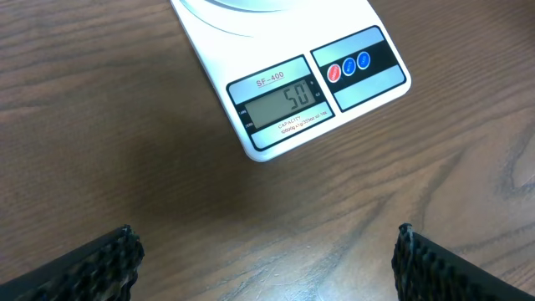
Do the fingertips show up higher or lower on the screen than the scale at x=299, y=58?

The fingertips are lower in the frame.

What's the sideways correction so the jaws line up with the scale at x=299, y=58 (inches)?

Best guess: 1 in right.

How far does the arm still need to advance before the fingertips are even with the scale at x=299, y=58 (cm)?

Roughly 15 cm ahead of the tips.

